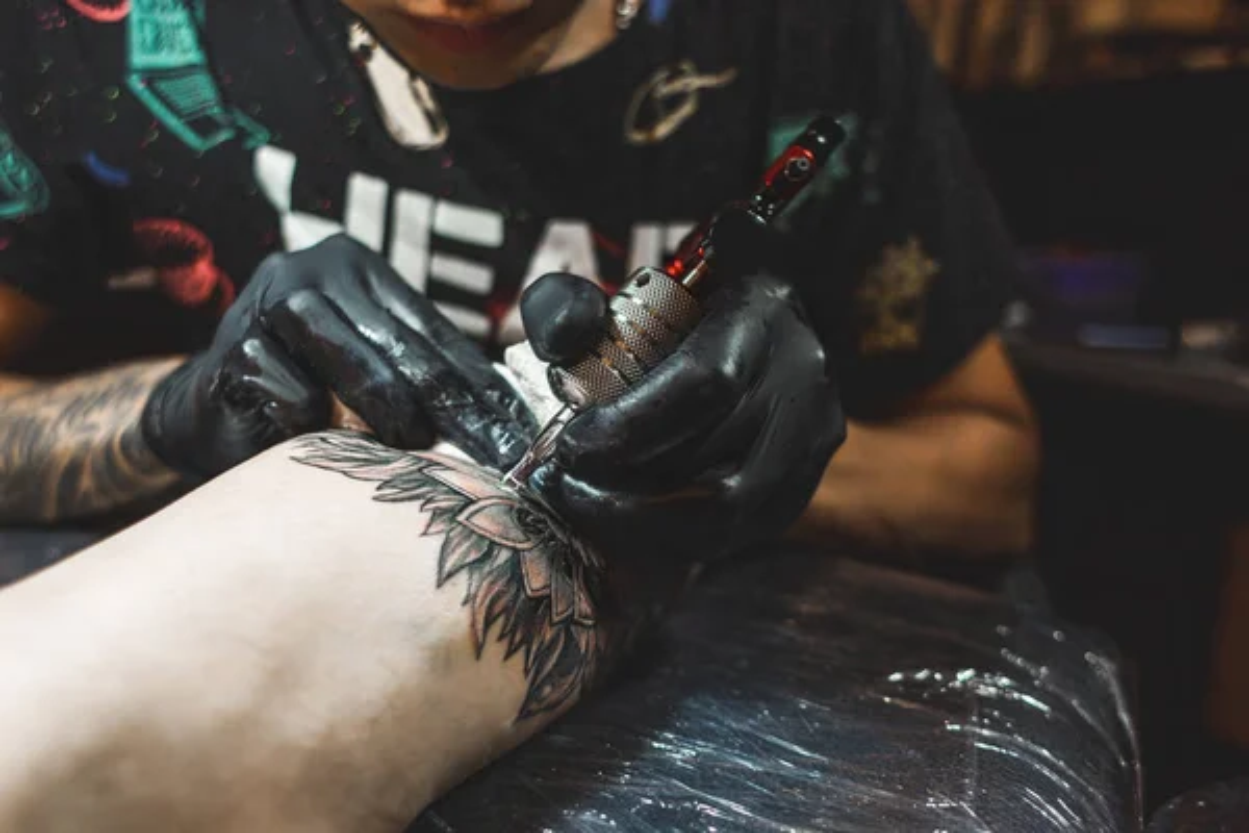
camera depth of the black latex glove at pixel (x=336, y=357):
637 mm
